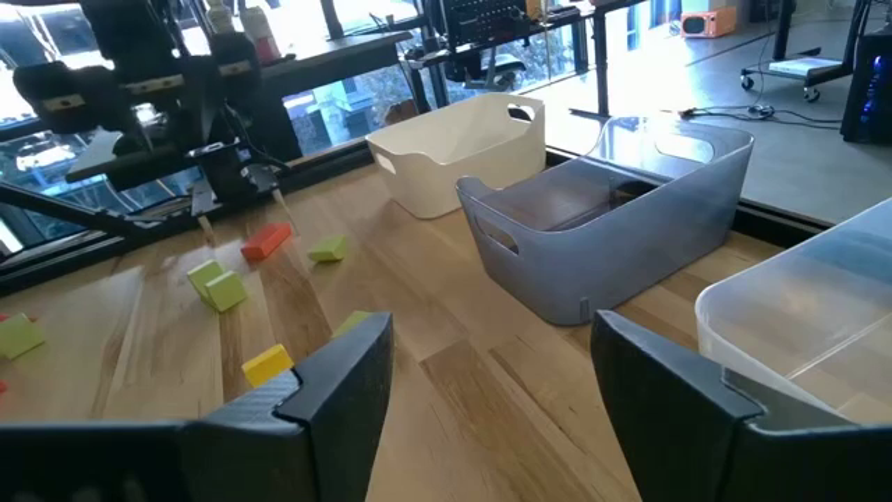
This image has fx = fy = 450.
The lateral move that lines the hand up with the light green cube-like block at (227, 293) is 230 mm left.
Along the camera's viewing axis, the light green cube-like block at (227, 293) is 434 mm out.
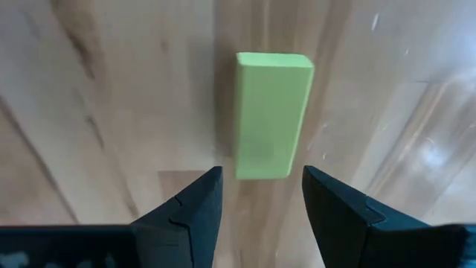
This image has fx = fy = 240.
The lateral move that lines the hand up with the light green block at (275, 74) is 3 mm right.
Along the camera's viewing axis, the light green block is 98 mm out.
